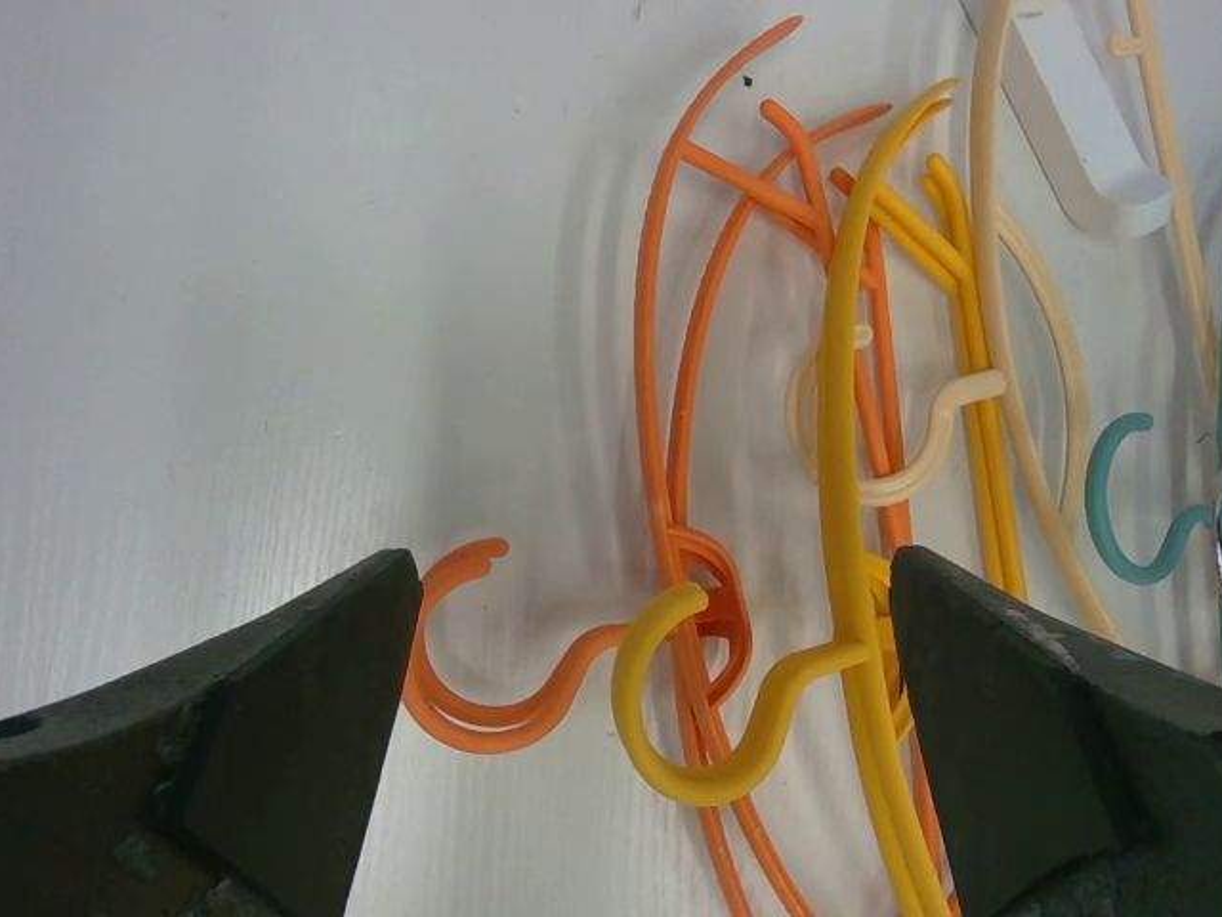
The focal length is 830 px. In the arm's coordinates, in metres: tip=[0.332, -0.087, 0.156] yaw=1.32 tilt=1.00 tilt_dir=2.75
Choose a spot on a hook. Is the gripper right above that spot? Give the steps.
Hook: pixel (1140, 574)
Going straight down, the gripper lands at: (562, 556)
Gap right in the picture ≈ 0.239 m
Gap up in the picture ≈ -0.009 m
Picture right, in the arm's axes = (cos(yaw), sin(yaw)) = (cos(1.32), sin(1.32)) = (0.248, 0.969)
Picture up, in the arm's axes = (-sin(yaw), cos(yaw)) = (-0.969, 0.248)
Move = gap right * picture right + gap up * picture up = 0.239 * (0.248, 0.969) + (-0.009) * (-0.969, 0.248) = (0.068, 0.229) m
Goal = tip + move = (0.332, -0.087) + (0.068, 0.229) = (0.400, 0.142) m
Length of the move = sqrt(0.068^2 + 0.229^2) = 0.239 m
Lined up (within 0.02 m)? 0.239 >= 0.02, so no
